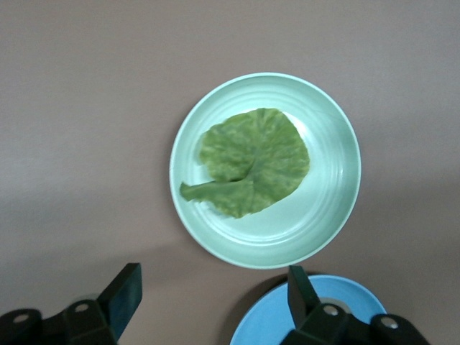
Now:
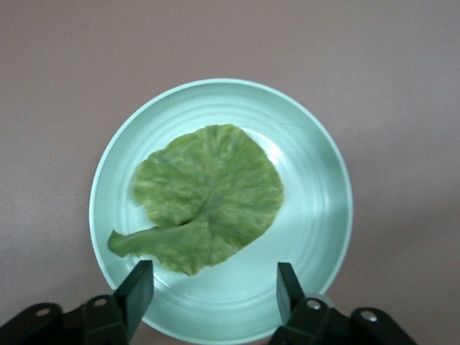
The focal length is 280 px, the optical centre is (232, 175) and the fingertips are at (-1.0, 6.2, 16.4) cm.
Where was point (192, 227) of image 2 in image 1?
[242, 183]
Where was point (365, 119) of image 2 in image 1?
[379, 111]
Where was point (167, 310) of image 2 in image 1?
[218, 240]
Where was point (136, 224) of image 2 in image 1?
[198, 178]
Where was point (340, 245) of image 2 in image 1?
[347, 208]
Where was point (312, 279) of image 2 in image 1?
[323, 230]
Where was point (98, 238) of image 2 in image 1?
[174, 185]
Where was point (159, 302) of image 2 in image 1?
[214, 234]
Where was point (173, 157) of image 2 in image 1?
[228, 130]
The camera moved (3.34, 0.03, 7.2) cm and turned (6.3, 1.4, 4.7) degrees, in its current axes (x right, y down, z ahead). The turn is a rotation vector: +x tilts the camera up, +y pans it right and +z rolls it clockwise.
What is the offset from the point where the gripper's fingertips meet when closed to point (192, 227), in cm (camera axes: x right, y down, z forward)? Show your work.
In image 1: (242, 183)
Lens distortion: small
Corrected for the turn = (242, 183) rotated by (-6.3, -1.4, -4.7) degrees = (237, 213)
Disparity in x = 237 - 192 = 45 px
Pixels from centre = 237 - 232 = 5 px
Depth = (focal length · move right - pixels from centre · move ahead) / disparity = (280 · 3.34 - 5 · 7.2) / 45 = (935.2 - 36) / 45 = 899.2 / 45 = 20.0 cm
Right of the camera = (x - centre x) · depth / focal length = (192 - 232) · 20.0 / 280 = -2.9 cm
Down from the camera = (y - centre y) · depth / focal length = (227 - 175) · 20.0 / 280 = 3.7 cm
Offset = (right, down, depth) - fingertips = (-2.9, 3.7, 20.0) - (-1.0, 6.2, 16.4) = (-1.9, -2.5, 3.6) cm
Is that point where the fingertips would close? no
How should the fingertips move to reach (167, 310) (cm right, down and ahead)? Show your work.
In image 1: (218, 240)
Lens distortion: small
Corrected for the turn = (218, 240) rotated by (-6.3, -1.4, -4.7) degrees = (217, 275)
Disparity in x = 217 - 167 = 50 px
Pixels from centre = 217 - 232 = -15 px
Depth = (focal length · move right - pixels from centre · move ahead) / disparity = (280 · 3.34 - (-15) · 7.2) / 50 = (935.2 - (-108)) / 50 = 1043.2 / 50 = 20.9 cm
Right of the camera = (x - centre x) · depth / focal length = (167 - 232) · 20.9 / 280 = -4.9 cm
Down from the camera = (y - centre y) · depth / focal length = (310 - 175) · 20.9 / 280 = 10.1 cm
Offset = (right, down, depth) - fingertips = (-4.9, 10.1, 20.9) - (-1.0, 6.2, 16.4) = (-3.9, 3.9, 4.5) cm
Is that point where the fingertips would close? no
